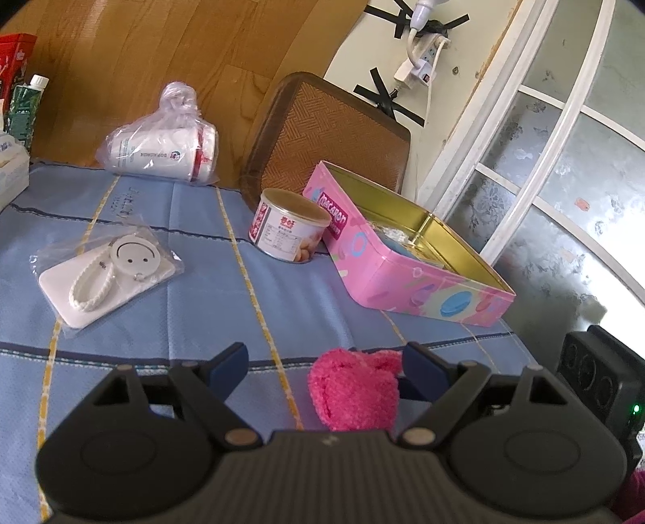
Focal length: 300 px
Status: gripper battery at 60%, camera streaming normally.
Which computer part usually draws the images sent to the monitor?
The graphics card (GPU)
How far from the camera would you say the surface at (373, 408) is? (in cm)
15.5
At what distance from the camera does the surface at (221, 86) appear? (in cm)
38.6
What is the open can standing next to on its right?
The open can is next to a pink box with a gold-coloured inside.
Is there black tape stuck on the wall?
Yes, there is.
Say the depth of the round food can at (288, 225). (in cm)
29.7
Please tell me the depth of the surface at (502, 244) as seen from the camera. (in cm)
59.4
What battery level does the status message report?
60%
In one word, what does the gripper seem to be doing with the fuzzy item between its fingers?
Grasping
